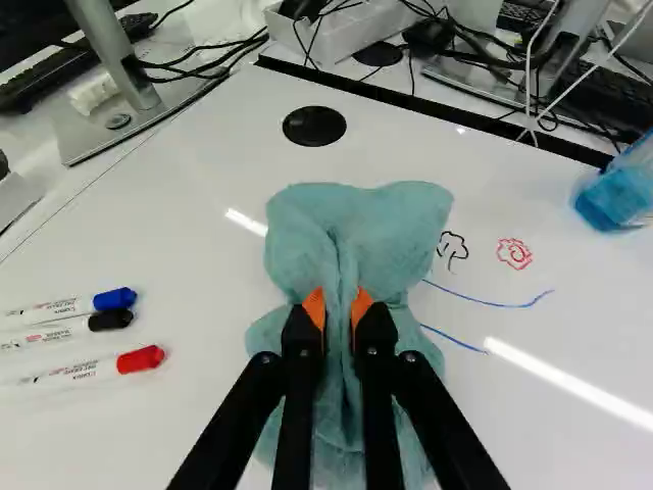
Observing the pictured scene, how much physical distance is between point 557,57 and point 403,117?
0.687 ft

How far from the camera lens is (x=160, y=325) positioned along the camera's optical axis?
21.1 centimetres

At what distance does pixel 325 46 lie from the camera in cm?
37.8

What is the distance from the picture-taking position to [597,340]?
8.13 inches

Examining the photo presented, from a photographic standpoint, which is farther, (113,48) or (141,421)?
(113,48)

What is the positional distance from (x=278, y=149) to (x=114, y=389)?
11.61 inches

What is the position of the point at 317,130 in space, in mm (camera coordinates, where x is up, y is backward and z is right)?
(172, -335, -24)

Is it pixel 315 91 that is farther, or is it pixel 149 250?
pixel 315 91

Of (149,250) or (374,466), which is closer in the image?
(374,466)

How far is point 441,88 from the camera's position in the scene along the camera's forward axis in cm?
37.6

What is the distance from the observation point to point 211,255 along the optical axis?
245 mm

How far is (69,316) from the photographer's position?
20.0cm

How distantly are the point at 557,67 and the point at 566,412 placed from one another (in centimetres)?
41.4

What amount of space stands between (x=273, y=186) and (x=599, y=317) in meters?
0.35

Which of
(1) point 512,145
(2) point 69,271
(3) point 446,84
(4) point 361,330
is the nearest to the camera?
(4) point 361,330

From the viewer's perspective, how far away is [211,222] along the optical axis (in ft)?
0.87

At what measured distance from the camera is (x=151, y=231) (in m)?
0.26

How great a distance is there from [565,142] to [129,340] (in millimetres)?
552

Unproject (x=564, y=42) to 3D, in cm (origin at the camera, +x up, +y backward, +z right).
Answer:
(26.6, -28.9, 28.9)

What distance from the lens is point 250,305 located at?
0.22m

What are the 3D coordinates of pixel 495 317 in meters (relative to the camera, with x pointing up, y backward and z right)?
(-0.057, -0.216, 0.143)

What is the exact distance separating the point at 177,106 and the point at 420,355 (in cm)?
54.9

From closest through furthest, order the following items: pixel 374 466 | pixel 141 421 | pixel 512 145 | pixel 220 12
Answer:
pixel 374 466, pixel 141 421, pixel 512 145, pixel 220 12
